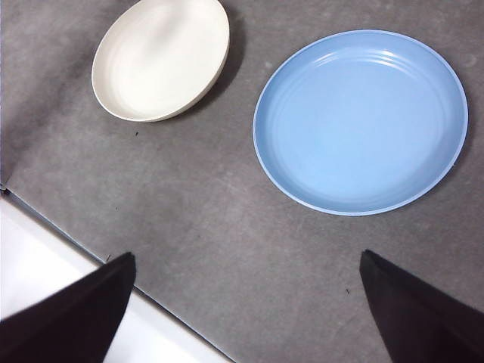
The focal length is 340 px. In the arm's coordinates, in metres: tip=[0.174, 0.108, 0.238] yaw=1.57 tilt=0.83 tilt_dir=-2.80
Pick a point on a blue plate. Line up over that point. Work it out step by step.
Blue plate: pixel (360, 119)
Going straight down, the gripper lands at: (329, 300)
Error right in the picture ≈ 0.049 m
Error up in the picture ≈ 0.178 m
Picture right, in the arm's axes = (cos(yaw), sin(yaw)) = (cos(1.57), sin(1.57)) = (0.001, 1.000)
Picture up, in the arm's axes = (-sin(yaw), cos(yaw)) = (-1.000, 0.001)
Move = error right · picture right + error up · picture up = 0.049 · (0.001, 1.000) + 0.178 · (-1.000, 0.001) = (-0.178, 0.049) m
Target = tip + move = (0.174, 0.108) + (-0.178, 0.049) = (-0.004, 0.157) m
Distance to move = √((-0.178)² + 0.049²) = 0.185 m
Already lined up (within 0.02 m)? 0.185 ≥ 0.02, so no
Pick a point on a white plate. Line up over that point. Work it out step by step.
White plate: pixel (160, 57)
Going straight down, the gripper lands at: (329, 300)
Error right in the picture ≈ -0.195 m
Error up in the picture ≈ 0.315 m
Picture right, in the arm's axes = (cos(yaw), sin(yaw)) = (cos(1.57), sin(1.57)) = (0.001, 1.000)
Picture up, in the arm's axes = (-sin(yaw), cos(yaw)) = (-1.000, 0.001)
Move = error right · picture right + error up · picture up = -0.195 · (0.001, 1.000) + 0.315 · (-1.000, 0.001) = (-0.315, -0.195) m
Target = tip + move = (0.174, 0.108) + (-0.315, -0.195) = (-0.141, -0.087) m
Distance to move = √((-0.315)² + (-0.195)²) = 0.370 m
Already lined up (within 0.02 m)? 0.370 ≥ 0.02, so no
